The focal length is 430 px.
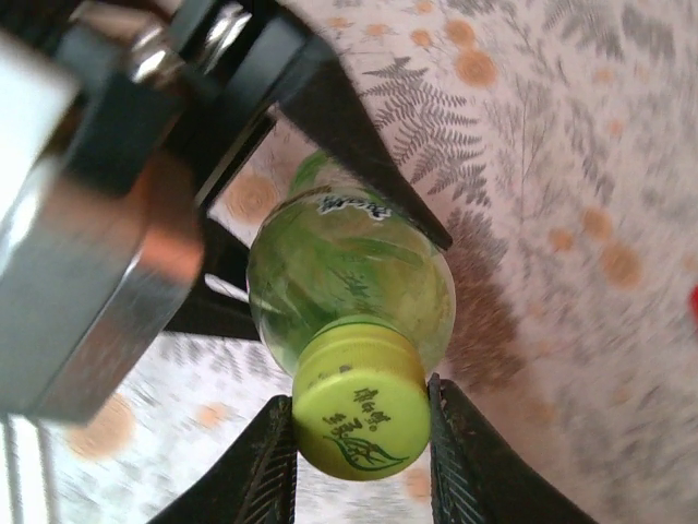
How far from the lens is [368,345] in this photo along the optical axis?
3.49 inches

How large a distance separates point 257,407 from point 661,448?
0.30 meters

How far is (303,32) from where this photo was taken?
9.7 centimetres

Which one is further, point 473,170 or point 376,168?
point 473,170

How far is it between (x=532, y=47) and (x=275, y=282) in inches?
15.98

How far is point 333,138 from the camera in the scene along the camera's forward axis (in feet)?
0.36

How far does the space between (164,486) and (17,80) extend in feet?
0.90

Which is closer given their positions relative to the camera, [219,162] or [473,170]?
[219,162]

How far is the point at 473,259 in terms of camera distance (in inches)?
13.13

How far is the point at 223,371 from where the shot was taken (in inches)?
11.20

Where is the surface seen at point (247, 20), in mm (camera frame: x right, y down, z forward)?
(-25, -58, 100)

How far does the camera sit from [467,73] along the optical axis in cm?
38.4

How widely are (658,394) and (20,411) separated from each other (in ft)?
1.29

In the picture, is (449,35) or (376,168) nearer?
(376,168)

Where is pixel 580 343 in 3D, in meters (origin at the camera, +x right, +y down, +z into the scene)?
(0.178, 0.060, 0.327)

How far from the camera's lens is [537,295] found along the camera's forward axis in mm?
332

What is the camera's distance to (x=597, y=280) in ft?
1.13
